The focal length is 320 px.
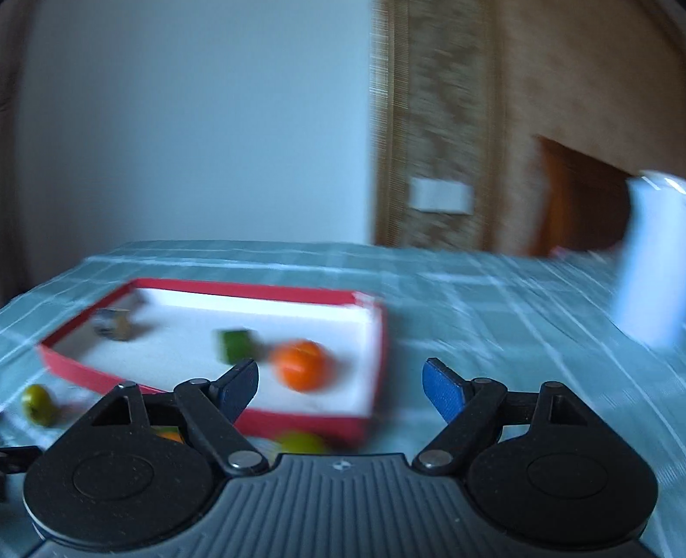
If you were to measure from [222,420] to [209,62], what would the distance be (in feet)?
3.248

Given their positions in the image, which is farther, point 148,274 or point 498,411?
point 148,274

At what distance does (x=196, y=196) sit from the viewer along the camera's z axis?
849 millimetres

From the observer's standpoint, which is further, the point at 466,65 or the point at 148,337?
the point at 466,65

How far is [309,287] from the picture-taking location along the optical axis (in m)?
0.466

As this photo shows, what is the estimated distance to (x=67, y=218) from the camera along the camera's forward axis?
0.768 metres

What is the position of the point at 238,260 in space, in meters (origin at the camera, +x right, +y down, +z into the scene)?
(-0.192, -0.035, 0.575)

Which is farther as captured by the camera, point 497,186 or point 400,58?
point 497,186

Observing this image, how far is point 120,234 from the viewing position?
2.729ft

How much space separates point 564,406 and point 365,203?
2.957 feet

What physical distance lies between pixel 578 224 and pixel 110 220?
158.0 cm

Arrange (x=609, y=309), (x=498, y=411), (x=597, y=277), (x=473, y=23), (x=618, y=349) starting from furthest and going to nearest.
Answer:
(x=473, y=23), (x=597, y=277), (x=609, y=309), (x=618, y=349), (x=498, y=411)

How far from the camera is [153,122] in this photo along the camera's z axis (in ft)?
2.459

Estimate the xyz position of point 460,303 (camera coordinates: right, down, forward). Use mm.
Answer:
(160, 33, 423)

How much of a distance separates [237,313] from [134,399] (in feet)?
0.969

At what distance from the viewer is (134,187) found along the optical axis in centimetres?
79.9

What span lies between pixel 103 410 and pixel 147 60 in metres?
1.059

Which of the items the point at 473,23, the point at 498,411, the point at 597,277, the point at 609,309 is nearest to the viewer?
the point at 498,411

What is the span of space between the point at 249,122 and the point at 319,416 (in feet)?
2.780

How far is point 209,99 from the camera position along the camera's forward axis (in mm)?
764

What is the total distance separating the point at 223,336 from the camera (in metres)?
0.268

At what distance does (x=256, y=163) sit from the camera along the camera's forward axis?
849 mm

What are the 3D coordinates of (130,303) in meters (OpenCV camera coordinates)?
(-0.280, 0.030, 0.363)
